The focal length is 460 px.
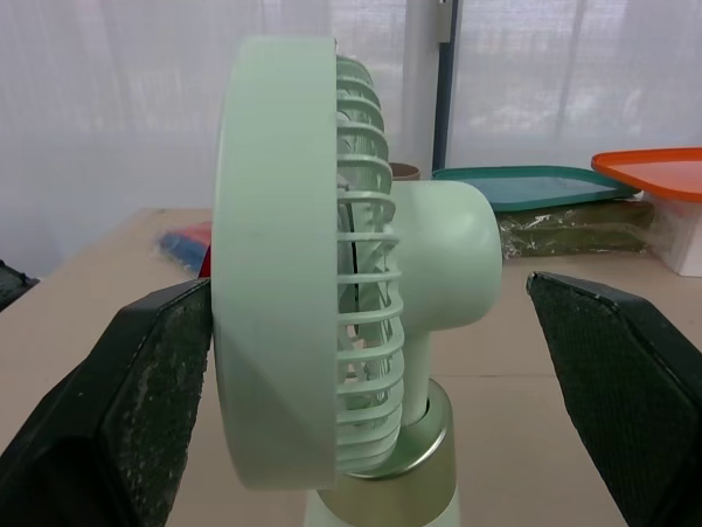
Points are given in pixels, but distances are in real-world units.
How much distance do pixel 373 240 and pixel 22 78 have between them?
906 millimetres

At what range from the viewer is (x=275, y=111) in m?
0.093

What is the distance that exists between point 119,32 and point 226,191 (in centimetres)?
81.0

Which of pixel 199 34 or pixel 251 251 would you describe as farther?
pixel 199 34

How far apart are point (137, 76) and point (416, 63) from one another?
46.3cm

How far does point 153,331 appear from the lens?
7.0 centimetres

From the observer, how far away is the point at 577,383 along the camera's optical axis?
8.5 centimetres

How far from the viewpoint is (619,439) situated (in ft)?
0.237

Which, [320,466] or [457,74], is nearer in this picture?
[320,466]

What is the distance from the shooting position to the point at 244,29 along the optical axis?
0.722 m

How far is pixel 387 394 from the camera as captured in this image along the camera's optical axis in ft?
0.352

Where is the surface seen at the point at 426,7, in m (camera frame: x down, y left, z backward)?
(-0.397, -0.118, -0.700)

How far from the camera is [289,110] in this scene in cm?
9.3

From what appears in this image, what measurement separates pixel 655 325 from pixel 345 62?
8.9cm

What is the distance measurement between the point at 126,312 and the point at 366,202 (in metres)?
0.055

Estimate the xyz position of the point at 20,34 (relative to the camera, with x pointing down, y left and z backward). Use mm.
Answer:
(-369, 533, -725)

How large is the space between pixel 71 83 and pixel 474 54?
670 mm

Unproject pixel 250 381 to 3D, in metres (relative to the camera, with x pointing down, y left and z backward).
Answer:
(0.021, 0.018, -0.083)

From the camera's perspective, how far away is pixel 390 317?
10.3cm

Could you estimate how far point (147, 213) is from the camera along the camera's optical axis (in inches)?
27.93

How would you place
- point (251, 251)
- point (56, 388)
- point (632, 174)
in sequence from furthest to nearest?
point (632, 174)
point (251, 251)
point (56, 388)

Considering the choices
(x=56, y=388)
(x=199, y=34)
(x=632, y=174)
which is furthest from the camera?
(x=199, y=34)

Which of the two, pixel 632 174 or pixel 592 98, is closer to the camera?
pixel 632 174
